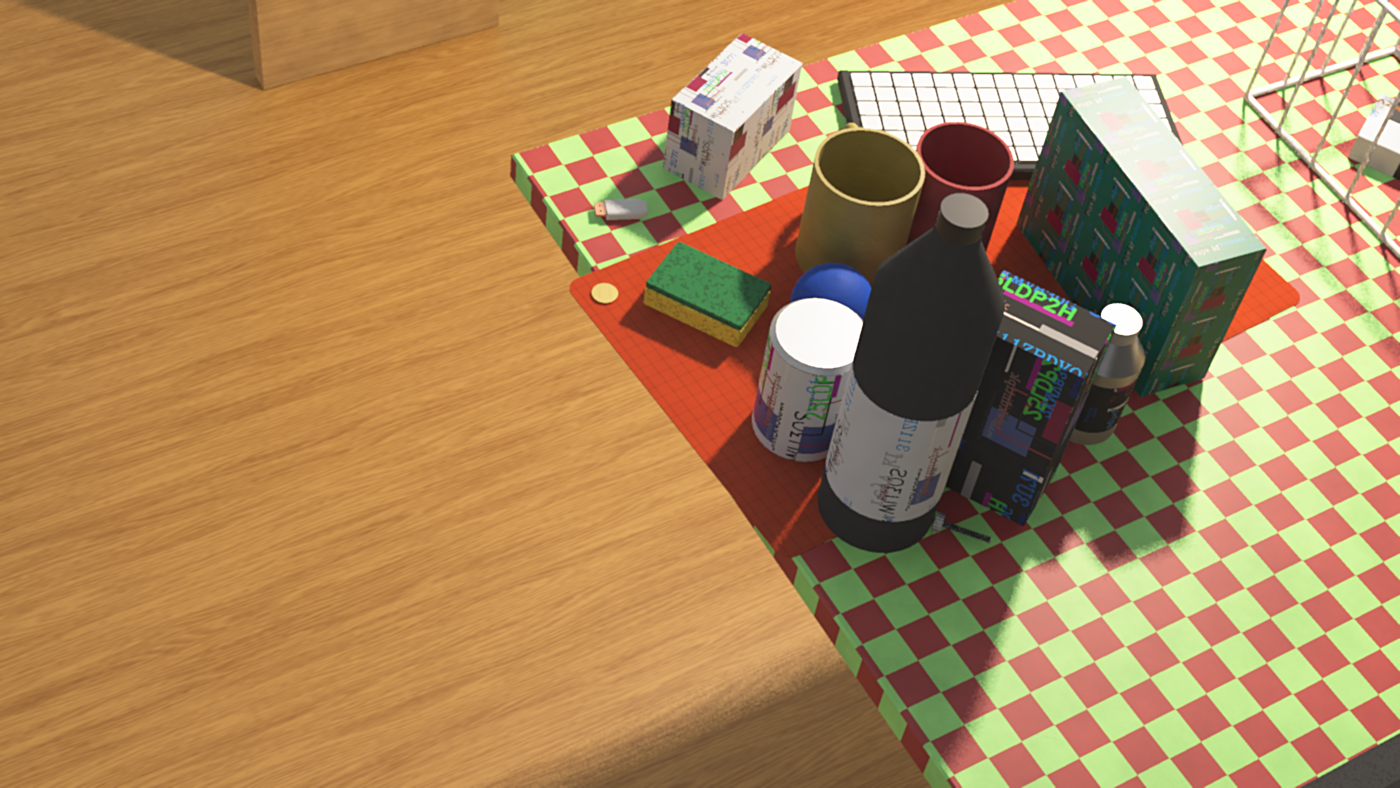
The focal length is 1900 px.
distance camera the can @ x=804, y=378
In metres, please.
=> ~1.36 m
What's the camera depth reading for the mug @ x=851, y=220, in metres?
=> ~1.49 m
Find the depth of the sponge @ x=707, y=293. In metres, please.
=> ~1.50 m
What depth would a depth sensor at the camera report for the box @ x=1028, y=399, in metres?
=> ~1.33 m
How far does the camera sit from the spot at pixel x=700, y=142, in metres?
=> ~1.58 m
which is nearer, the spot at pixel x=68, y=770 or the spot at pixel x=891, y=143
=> The spot at pixel x=891, y=143
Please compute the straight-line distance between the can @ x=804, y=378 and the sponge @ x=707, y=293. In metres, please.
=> ~0.17 m
